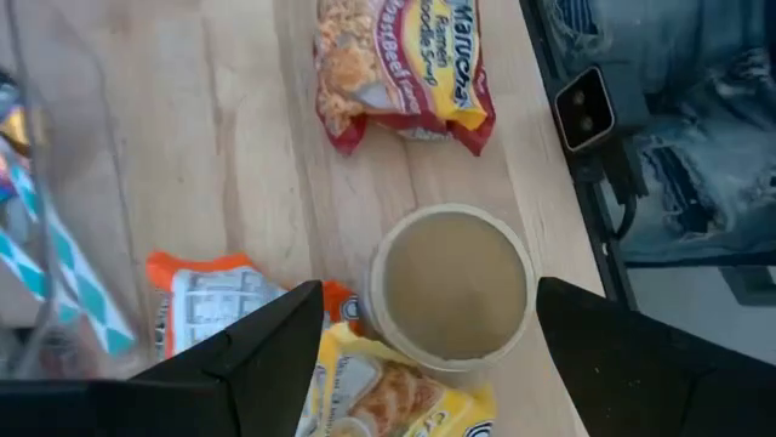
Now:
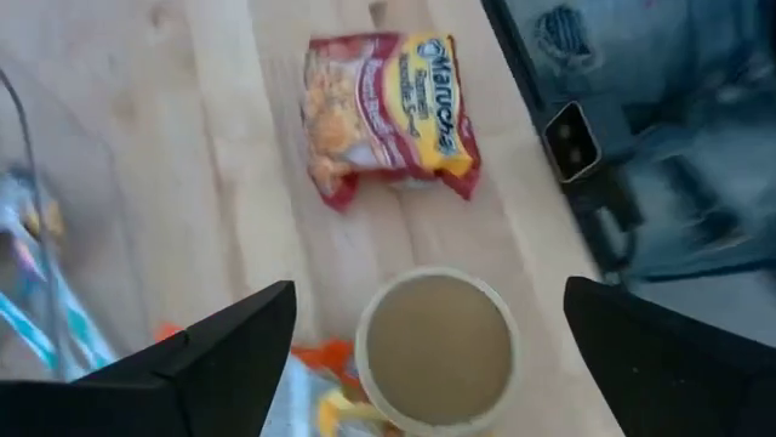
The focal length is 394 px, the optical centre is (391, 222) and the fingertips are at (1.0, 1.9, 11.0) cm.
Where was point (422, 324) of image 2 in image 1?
[441, 259]
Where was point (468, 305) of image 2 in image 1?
[486, 245]
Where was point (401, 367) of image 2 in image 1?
[418, 299]
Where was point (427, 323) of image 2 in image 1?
[445, 258]
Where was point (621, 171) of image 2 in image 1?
[631, 142]
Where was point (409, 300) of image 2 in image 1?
[430, 234]
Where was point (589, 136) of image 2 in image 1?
[606, 103]
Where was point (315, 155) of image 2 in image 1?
[326, 92]
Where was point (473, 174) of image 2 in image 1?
[486, 129]
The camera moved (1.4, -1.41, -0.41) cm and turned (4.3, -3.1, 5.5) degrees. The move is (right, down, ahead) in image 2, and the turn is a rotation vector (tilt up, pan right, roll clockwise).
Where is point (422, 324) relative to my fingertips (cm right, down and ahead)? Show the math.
Match in image 1: (441, 259)
Lens distortion: small
With the camera's turn undone = (441, 259) rotated by (-4.3, 3.1, -5.5) degrees = (468, 283)
Parallax in x = 468 - 422 = 46 px
Pixels from centre = 468 - 391 = 77 px
Depth = (focal length * move right - pixels from centre * move ahead) / parallax = (394 * 1.4 - 77 * (-0.41)) / 46 = (551.6 - (-31.57)) / 46 = 583.17 / 46 = 12.7 cm
Right of the camera = (x - centre x) * depth / focal length = (422 - 391) * 12.7 / 394 = 1.0 cm
Down from the camera = (y - centre y) * depth / focal length = (324 - 222) * 12.7 / 394 = 3.3 cm
Offset = (right, down, depth) - fingertips = (1.0, 3.3, 12.7) - (1.0, 1.9, 11.0) = (0.0, 1.4, 1.7) cm
Between the fingers? no
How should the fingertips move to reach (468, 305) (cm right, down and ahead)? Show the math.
Match in image 1: (486, 245)
Lens distortion: small
With the camera's turn undone = (486, 245) rotated by (-4.3, 3.1, -5.5) degrees = (513, 265)
Parallax in x = 513 - 468 = 45 px
Pixels from centre = 513 - 391 = 122 px
Depth = (focal length * move right - pixels from centre * move ahead) / parallax = (394 * 1.4 - 122 * (-0.41)) / 45 = (551.6 - (-50.02)) / 45 = 601.62 / 45 = 13.4 cm
Right of the camera = (x - centre x) * depth / focal length = (468 - 391) * 13.4 / 394 = 2.6 cm
Down from the camera = (y - centre y) * depth / focal length = (305 - 222) * 13.4 / 394 = 2.8 cm
Offset = (right, down, depth) - fingertips = (2.6, 2.8, 13.4) - (1.0, 1.9, 11.0) = (1.6, 0.9, 2.4) cm
Between the fingers? no
